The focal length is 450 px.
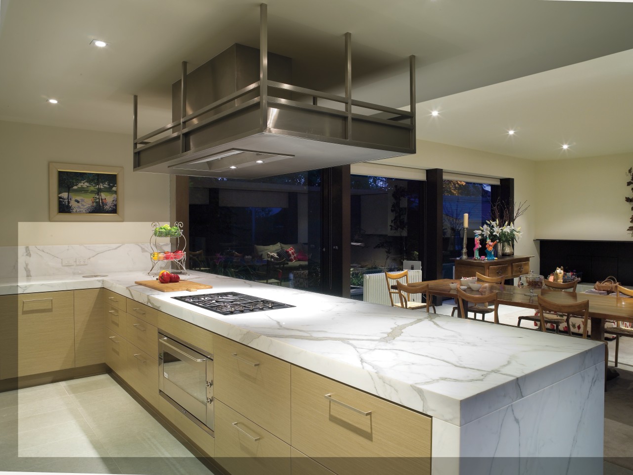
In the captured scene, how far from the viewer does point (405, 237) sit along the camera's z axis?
21.9 feet

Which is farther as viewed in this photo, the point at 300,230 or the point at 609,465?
the point at 300,230

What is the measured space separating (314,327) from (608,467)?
191cm

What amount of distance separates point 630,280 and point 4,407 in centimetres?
859

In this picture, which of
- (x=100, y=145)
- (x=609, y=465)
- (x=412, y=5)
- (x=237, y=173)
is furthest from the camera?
(x=100, y=145)

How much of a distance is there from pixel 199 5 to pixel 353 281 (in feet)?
14.0

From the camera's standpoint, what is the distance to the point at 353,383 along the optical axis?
57.4 inches

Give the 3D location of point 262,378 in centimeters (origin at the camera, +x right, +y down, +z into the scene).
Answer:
(-23, 60, 192)

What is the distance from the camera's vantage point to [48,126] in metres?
4.14

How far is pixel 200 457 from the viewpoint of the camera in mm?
2566

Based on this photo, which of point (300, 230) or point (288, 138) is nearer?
point (288, 138)

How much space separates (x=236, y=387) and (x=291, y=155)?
4.20 feet

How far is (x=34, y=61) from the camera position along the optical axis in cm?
259

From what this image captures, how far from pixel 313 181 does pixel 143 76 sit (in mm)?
2717

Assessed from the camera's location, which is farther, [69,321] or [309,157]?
[69,321]

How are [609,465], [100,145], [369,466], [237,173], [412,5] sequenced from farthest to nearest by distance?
[100,145]
[237,173]
[609,465]
[412,5]
[369,466]

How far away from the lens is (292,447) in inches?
68.5

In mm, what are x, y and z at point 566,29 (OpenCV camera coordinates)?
(1197, -991, 2137)

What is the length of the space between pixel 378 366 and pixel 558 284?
4.02 meters

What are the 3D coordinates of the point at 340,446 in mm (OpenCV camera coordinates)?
(82, 707, 1517)

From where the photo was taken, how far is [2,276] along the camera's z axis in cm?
398

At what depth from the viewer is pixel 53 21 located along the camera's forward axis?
83.0 inches

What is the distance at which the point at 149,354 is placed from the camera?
307 centimetres
